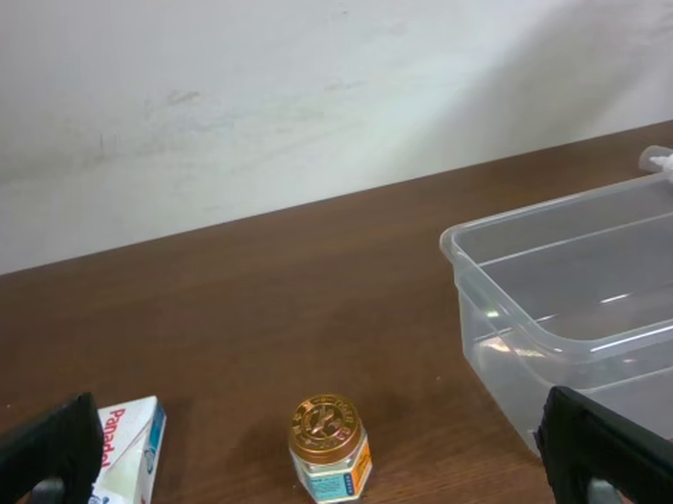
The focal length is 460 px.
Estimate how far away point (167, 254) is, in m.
0.570
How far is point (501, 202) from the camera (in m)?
0.541
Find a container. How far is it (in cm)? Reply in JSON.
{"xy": [328, 436], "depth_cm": 23.6}
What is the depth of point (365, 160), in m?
0.624
